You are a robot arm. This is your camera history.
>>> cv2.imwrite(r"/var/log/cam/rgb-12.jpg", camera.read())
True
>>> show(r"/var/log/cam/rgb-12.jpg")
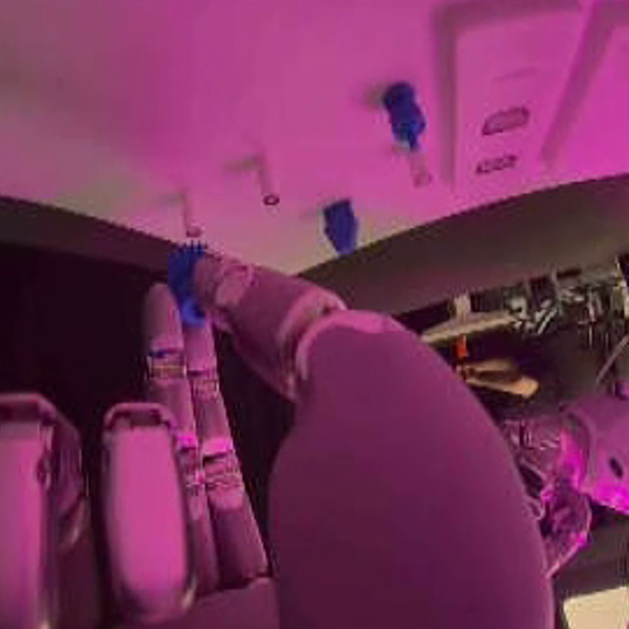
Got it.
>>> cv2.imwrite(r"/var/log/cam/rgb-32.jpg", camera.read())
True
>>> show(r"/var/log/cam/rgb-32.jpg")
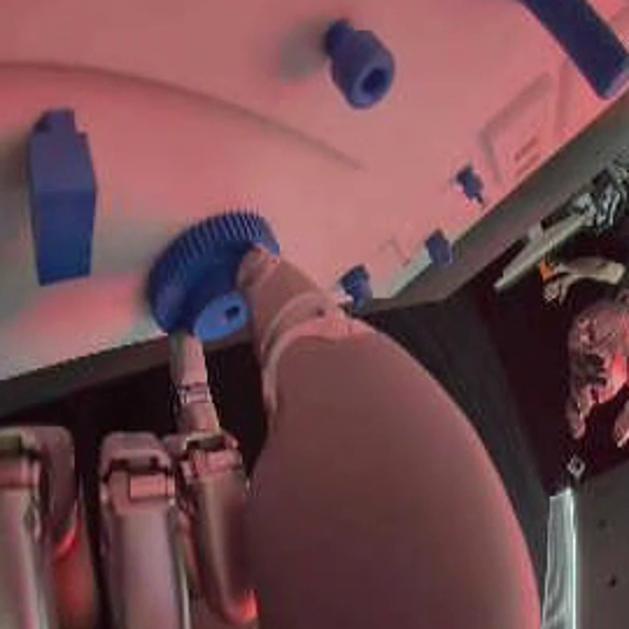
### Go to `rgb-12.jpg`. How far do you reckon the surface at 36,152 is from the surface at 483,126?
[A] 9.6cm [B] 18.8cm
B

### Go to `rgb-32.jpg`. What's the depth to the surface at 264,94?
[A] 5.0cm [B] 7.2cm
B

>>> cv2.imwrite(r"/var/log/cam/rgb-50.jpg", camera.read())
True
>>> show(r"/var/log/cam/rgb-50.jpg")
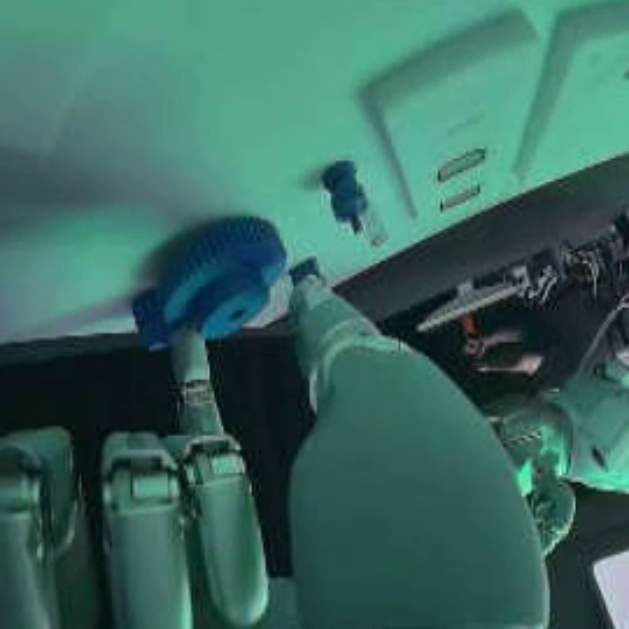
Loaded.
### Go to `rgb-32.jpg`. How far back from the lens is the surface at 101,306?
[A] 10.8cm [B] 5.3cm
A

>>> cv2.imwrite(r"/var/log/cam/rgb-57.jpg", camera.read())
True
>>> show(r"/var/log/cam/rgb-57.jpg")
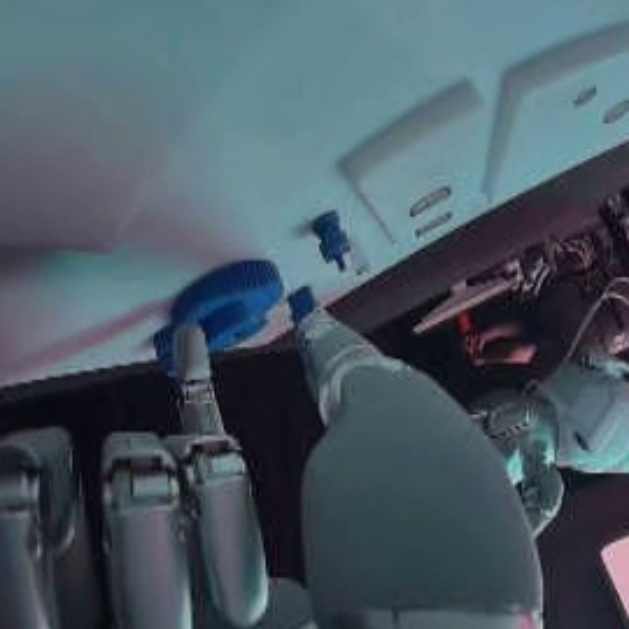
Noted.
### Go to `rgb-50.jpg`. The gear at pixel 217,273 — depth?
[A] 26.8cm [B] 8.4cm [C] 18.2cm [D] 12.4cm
D

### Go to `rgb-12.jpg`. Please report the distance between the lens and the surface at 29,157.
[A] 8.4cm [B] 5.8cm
A

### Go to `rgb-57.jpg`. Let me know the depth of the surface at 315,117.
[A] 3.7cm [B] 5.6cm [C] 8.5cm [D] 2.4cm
C

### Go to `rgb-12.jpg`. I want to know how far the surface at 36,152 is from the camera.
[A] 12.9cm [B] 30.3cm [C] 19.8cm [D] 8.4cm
D

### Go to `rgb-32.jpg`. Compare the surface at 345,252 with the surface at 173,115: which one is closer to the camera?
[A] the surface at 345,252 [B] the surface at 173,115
B

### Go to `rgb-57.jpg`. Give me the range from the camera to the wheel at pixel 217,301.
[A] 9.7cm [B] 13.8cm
B

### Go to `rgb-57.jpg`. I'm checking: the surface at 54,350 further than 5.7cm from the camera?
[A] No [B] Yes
B

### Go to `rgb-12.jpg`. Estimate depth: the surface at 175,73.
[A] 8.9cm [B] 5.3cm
A

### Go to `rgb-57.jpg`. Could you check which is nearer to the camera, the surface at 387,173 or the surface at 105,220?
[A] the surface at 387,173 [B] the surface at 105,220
B

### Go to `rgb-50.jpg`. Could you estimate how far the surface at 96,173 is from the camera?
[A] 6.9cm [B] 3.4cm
A

